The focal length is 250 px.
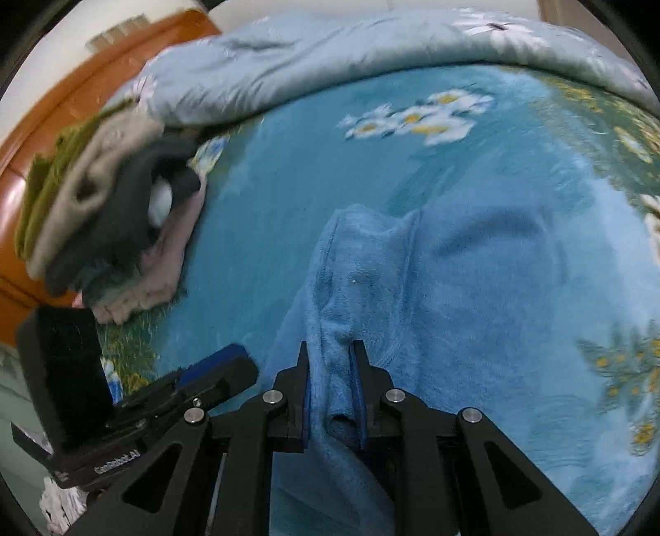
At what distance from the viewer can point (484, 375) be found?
128mm

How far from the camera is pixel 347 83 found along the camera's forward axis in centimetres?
38.0

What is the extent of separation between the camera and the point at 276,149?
0.350m

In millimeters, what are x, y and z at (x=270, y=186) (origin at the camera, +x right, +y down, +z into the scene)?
(-76, -126, 307)

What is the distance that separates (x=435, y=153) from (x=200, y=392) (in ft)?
0.953

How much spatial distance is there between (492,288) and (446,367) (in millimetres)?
63

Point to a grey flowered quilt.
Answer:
(314,54)

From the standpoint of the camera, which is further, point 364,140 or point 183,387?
point 364,140

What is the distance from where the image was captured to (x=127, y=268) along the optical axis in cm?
23.2

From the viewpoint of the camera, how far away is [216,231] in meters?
0.310

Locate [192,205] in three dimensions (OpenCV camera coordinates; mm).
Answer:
(-209, -118, 331)

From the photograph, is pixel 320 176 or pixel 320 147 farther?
pixel 320 147

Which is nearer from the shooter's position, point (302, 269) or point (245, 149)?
point (302, 269)

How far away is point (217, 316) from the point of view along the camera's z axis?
242 mm

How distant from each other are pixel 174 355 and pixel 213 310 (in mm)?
78

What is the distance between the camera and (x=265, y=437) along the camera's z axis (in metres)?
0.064

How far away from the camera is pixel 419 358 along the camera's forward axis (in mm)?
142

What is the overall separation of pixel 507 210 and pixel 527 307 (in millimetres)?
82
